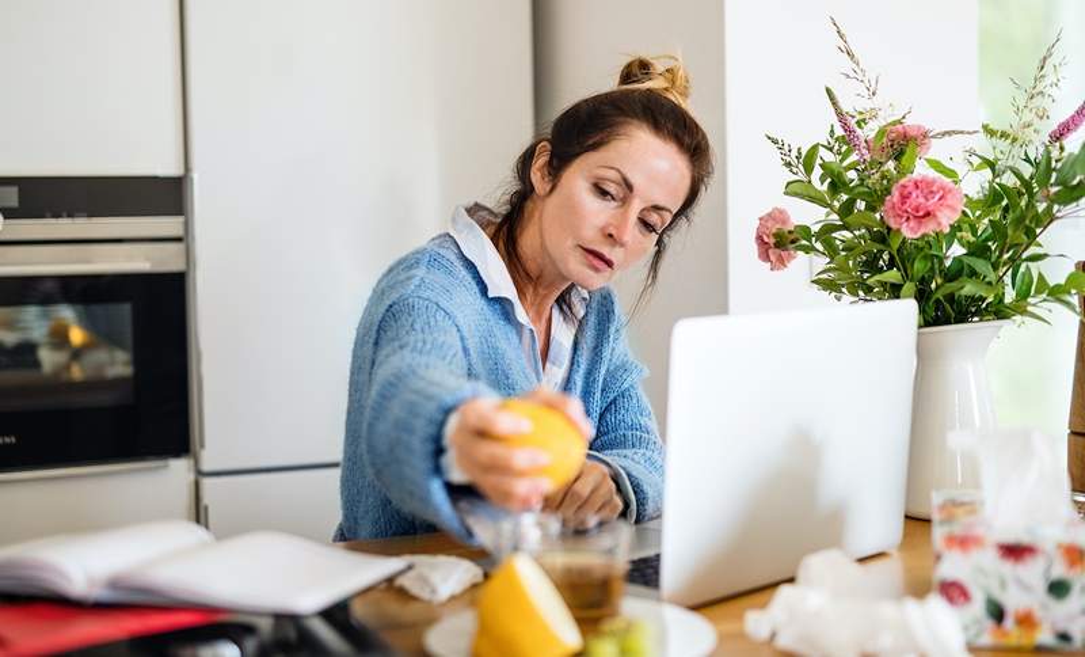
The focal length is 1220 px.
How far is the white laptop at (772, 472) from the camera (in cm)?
101.7
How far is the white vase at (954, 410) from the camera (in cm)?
129.2
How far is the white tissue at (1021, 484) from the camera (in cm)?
93.3
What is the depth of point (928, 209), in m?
1.223
